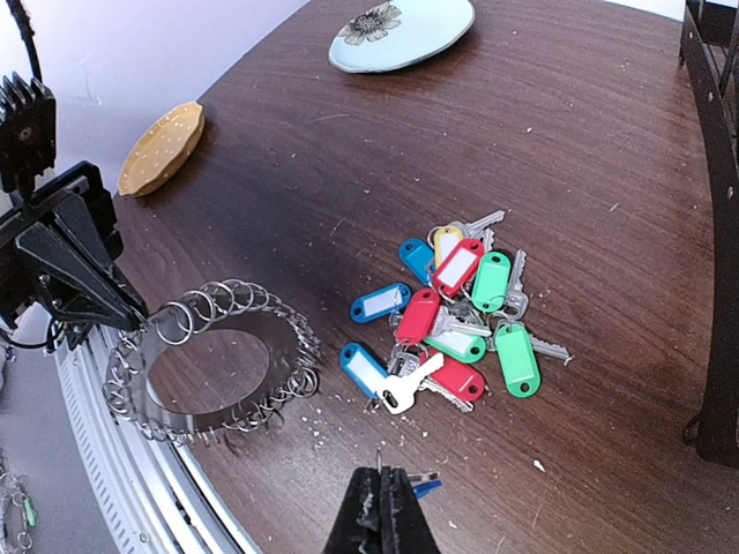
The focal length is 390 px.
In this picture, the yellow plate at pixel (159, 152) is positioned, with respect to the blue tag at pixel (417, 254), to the left.
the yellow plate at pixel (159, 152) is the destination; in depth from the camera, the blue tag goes farther
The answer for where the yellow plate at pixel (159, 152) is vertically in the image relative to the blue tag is up.
